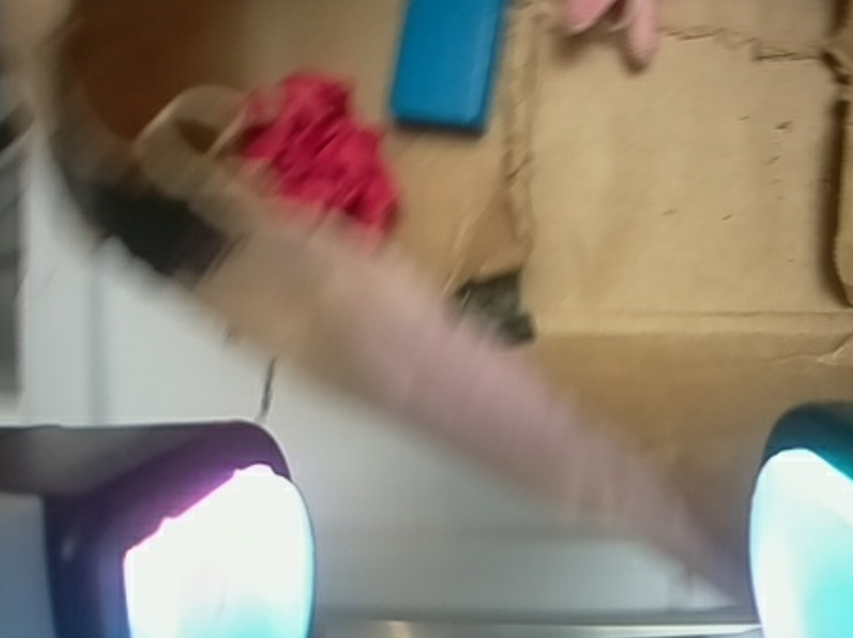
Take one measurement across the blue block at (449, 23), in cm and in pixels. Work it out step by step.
Actual span: about 3.3 cm
Edges: (406, 16), (502, 33)
Span in the image = sqrt((502 - 406)^2 + (33 - 16)^2) = 97 px
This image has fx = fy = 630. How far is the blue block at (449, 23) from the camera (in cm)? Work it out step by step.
Depth = focal length * actual span / span in the image = 630 * 3.3 / 97 = 21.4 cm
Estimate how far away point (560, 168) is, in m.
0.22
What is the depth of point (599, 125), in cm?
22.5
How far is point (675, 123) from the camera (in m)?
0.22
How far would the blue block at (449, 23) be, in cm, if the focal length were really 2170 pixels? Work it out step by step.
Depth = focal length * actual span / span in the image = 2170 * 3.3 / 97 = 73.8 cm
